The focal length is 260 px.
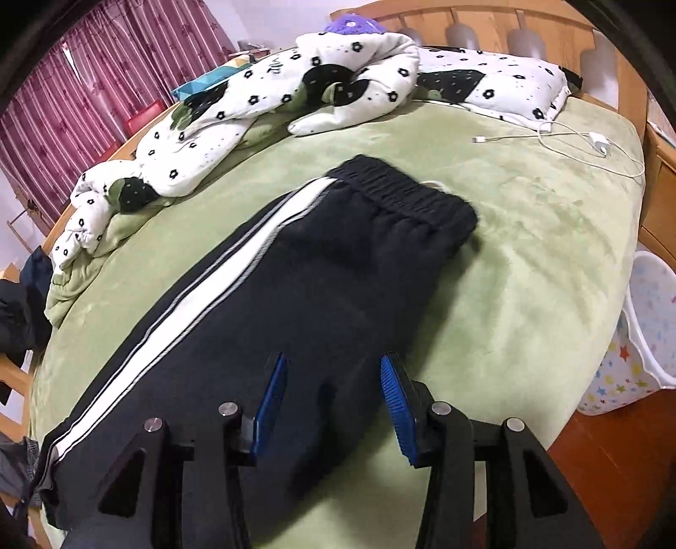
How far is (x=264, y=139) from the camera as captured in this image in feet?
1.78

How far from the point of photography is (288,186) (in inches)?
14.76

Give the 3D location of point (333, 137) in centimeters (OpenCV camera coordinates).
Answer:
(-0.3, -31.4, 45.6)

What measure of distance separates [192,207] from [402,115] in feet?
1.63

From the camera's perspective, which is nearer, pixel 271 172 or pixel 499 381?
pixel 499 381

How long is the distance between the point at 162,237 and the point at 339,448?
1.771 ft

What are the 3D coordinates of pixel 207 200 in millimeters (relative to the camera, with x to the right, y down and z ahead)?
(-270, -198, 482)

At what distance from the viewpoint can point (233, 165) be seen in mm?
553

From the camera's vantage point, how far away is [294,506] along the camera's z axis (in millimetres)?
123

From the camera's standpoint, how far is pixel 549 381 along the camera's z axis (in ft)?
0.39

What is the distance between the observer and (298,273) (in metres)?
0.21

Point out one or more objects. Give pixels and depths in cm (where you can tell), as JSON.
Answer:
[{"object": "pants", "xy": [330, 287], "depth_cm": 19.5}, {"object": "white charger cable", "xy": [562, 139]}, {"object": "elastic waistband", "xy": [405, 198], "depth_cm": 19.1}, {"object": "starred tub", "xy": [634, 338]}]

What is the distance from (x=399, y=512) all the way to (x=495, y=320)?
14.3 cm

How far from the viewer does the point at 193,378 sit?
207mm

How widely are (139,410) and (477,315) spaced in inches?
13.46

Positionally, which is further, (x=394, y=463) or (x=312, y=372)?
(x=312, y=372)

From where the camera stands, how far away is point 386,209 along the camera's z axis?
0.19 metres
